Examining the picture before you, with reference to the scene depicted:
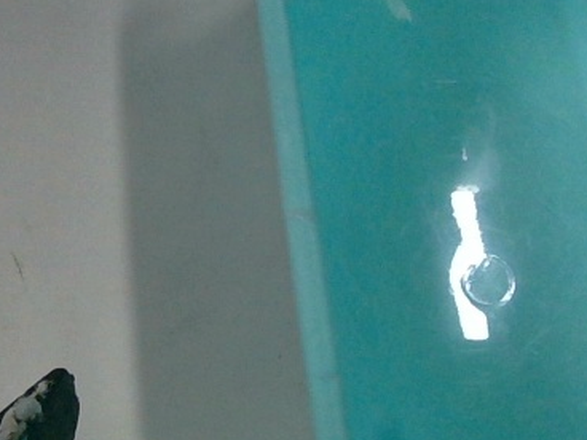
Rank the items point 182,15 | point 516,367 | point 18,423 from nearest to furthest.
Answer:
point 18,423 < point 516,367 < point 182,15

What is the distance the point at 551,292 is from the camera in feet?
0.591

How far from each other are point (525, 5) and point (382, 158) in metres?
0.074

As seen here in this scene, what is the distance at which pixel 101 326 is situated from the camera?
7.11 inches

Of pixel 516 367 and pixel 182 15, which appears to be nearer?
pixel 516 367

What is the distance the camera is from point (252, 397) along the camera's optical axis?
178mm

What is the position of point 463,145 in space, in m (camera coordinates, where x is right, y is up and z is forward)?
(0.050, 0.022, 0.192)

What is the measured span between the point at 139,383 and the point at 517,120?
13.5cm

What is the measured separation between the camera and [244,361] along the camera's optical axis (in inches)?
7.14

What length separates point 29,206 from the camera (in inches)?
7.48

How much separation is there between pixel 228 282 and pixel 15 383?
0.063 m

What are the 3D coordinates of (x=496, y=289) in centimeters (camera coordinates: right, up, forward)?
(5.7, -2.0, 18.1)

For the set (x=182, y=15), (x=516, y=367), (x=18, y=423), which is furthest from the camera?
(x=182, y=15)

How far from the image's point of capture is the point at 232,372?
0.180 meters

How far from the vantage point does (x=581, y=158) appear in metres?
0.193

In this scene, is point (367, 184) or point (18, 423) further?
point (367, 184)

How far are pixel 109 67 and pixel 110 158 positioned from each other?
32 mm

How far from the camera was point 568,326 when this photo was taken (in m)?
0.177

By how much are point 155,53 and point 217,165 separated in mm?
45

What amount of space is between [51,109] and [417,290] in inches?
4.89

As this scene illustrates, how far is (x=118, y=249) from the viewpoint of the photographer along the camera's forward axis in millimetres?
189

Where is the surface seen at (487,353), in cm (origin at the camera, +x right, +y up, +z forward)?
(5.3, -3.7, 17.5)
